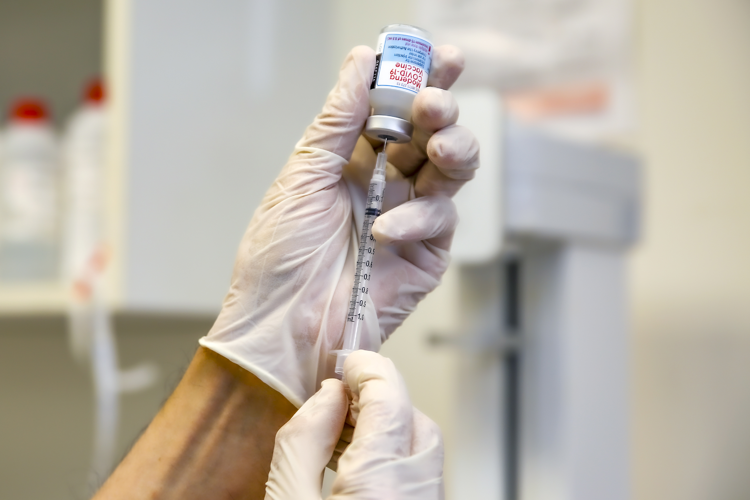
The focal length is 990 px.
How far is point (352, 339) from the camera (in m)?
0.410
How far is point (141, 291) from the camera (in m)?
0.540
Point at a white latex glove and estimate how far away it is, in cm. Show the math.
Position in the image: (323, 228)
Endpoints: (257, 375), (458, 52)
Size in the image = sqrt((458 - 257)^2 + (375 - 52)^2) = 380 px
Actual size ≈ 15.9 cm
Depth = focal length * actual size / size in the image = 990 * 15.9 / 380 = 41.4 cm
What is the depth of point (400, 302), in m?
0.429
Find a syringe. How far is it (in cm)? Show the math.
Position in the image: (364, 262)
Endpoints: (342, 377), (387, 138)
Size in the image = sqrt((387 - 342)^2 + (377 - 138)^2) = 243 px
Actual size ≈ 10.1 cm
Depth = focal length * actual size / size in the image = 990 * 10.1 / 243 = 41.1 cm
